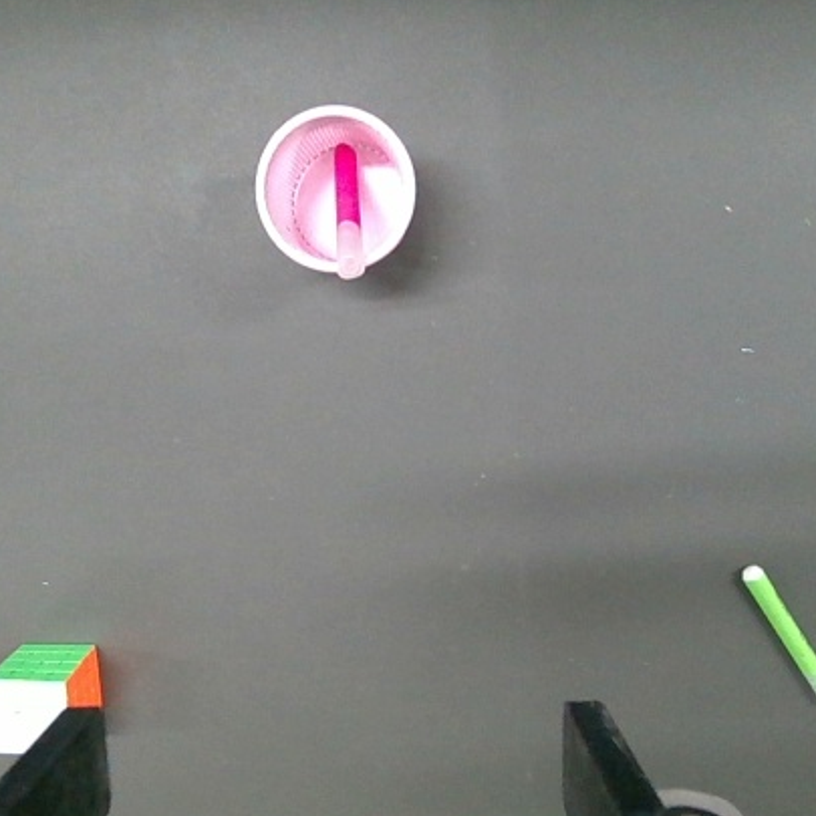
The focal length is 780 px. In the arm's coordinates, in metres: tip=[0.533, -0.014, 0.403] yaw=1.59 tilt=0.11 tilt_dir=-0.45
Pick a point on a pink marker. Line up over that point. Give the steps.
Pink marker: at (351, 264)
Spot straight below the gripper: (402, 439)
Error right in the picture ≈ -0.023 m
Error up in the picture ≈ 0.117 m
Picture right, in the arm's axes = (cos(yaw), sin(yaw)) = (cos(1.59), sin(1.59)) = (-0.019, 1.000)
Picture up, in the arm's axes = (-sin(yaw), cos(yaw)) = (-1.000, -0.019)
Move = error right * picture right + error up * picture up = -0.023 * (-0.019, 1.000) + 0.117 * (-1.000, -0.019) = (-0.117, -0.025) m
Target = tip + move = (0.533, -0.014) + (-0.117, -0.025) = (0.416, -0.039) m
Distance to move = sqrt((-0.117)^2 + (-0.025)^2) = 0.120 m
Lined up to begin with (within 0.02 m)? 0.120 >= 0.02, so no
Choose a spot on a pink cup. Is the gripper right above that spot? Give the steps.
Pink cup: at (297, 164)
Spot straight below the gripper: (402, 439)
Error right in the picture ≈ -0.062 m
Error up in the picture ≈ 0.184 m
Picture right, in the arm's axes = (cos(yaw), sin(yaw)) = (cos(1.59), sin(1.59)) = (-0.019, 1.000)
Picture up, in the arm's axes = (-sin(yaw), cos(yaw)) = (-1.000, -0.019)
Move = error right * picture right + error up * picture up = -0.062 * (-0.019, 1.000) + 0.184 * (-1.000, -0.019) = (-0.183, -0.065) m
Target = tip + move = (0.533, -0.014) + (-0.183, -0.065) = (0.350, -0.079) m
Distance to move = sqrt((-0.183)^2 + (-0.065)^2) = 0.194 m
Lined up (within 0.02 m)? 0.194 >= 0.02, so no
